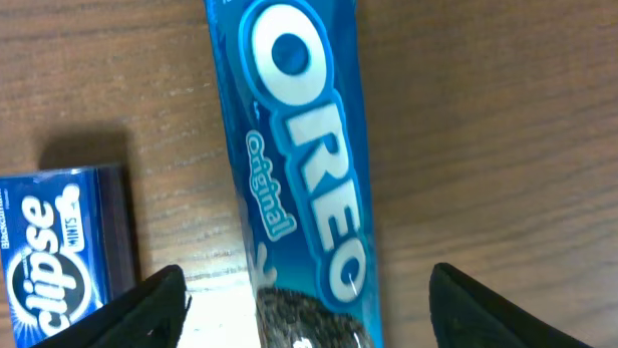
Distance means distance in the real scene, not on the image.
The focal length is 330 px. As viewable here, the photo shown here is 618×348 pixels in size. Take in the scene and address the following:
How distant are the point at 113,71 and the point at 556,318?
20.7cm

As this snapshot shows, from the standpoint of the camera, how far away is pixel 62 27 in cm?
12.8

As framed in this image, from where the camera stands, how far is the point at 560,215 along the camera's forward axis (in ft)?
0.431

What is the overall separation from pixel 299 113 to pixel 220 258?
76 millimetres

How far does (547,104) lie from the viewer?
0.420ft

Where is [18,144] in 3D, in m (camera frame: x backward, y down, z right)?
(-0.132, -0.012, -0.121)

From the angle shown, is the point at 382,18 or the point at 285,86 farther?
the point at 382,18

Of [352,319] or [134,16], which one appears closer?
[352,319]

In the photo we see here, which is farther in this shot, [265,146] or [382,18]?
[382,18]

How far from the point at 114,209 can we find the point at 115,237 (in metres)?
0.011

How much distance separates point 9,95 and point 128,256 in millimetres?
83

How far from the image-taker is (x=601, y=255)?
0.132m

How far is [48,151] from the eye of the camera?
0.132 metres

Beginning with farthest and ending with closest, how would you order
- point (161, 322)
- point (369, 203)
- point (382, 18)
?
point (382, 18)
point (369, 203)
point (161, 322)

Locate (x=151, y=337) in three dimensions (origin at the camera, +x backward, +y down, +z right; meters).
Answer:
(-0.081, 0.041, -0.040)

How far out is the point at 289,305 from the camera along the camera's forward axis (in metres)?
0.094

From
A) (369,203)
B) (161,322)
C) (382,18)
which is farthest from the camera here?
(382,18)

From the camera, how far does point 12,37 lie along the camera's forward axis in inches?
5.07

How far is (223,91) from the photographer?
0.099 metres

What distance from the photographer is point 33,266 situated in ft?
0.369

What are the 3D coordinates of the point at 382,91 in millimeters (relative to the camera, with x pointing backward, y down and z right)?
(-129, -32, 29)

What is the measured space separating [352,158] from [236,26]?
51 mm
